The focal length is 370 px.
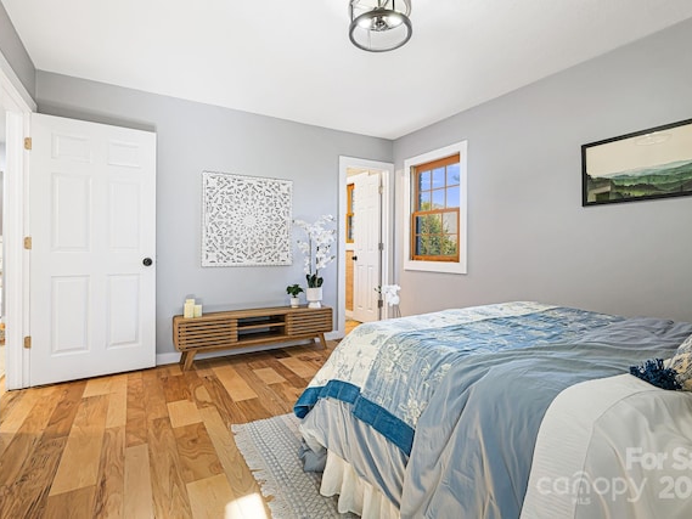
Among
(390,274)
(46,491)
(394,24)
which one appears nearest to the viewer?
(46,491)

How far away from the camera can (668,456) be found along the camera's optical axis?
2.30 ft

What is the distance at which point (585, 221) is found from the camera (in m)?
2.73

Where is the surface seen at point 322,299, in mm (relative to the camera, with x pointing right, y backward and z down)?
(-257, -4313, 461)

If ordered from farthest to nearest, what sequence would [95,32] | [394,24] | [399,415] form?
[95,32] > [394,24] > [399,415]

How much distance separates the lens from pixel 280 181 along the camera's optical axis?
4034 mm

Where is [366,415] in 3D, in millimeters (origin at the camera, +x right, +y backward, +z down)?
(79, -1379, 575)

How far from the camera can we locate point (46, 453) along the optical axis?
198 centimetres

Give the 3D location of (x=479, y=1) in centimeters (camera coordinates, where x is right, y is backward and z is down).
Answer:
(76, -209, -146)

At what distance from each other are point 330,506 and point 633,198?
8.64ft

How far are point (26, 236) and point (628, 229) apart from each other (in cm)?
438

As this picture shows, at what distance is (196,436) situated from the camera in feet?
7.00

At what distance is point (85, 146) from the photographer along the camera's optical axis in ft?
10.2

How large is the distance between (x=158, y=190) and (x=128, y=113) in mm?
694

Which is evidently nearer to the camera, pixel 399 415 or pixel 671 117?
pixel 399 415

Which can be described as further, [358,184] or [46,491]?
[358,184]

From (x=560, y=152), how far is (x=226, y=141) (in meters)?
3.04

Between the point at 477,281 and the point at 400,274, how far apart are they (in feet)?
3.90

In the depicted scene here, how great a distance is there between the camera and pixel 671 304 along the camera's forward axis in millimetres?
2266

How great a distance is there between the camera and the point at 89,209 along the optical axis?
3.13m

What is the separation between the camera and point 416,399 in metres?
1.23

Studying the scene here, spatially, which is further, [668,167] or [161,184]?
[161,184]

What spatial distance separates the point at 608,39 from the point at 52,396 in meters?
4.57
